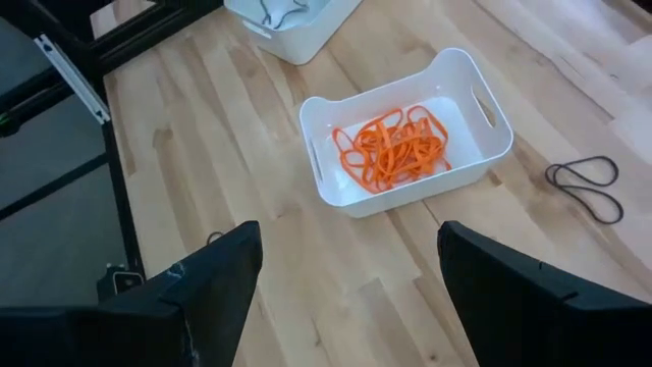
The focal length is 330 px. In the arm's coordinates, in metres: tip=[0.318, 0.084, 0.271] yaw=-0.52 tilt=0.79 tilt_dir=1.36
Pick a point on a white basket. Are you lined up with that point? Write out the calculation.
White basket: pixel (446, 88)
Where the gripper would land if it went straight down: (408, 292)
Error right in the image ≈ 0.068 m
Error up in the image ≈ 0.238 m
Image right, in the arm's axes = (cos(yaw), sin(yaw)) = (cos(-0.52), sin(-0.52)) = (0.868, -0.497)
Image up, in the arm's axes = (-sin(yaw), cos(yaw)) = (0.497, 0.868)
Move = error right × image right + error up × image up = 0.068 × (0.868, -0.497) + 0.238 × (0.497, 0.868) = (0.177, 0.173) m
Target = tip + move = (0.318, 0.084) + (0.177, 0.173) = (0.495, 0.257) m
Length of the move = √(0.177² + 0.173²) = 0.248 m
Lined up (within 0.02 m)? 0.248 ≥ 0.02, so no
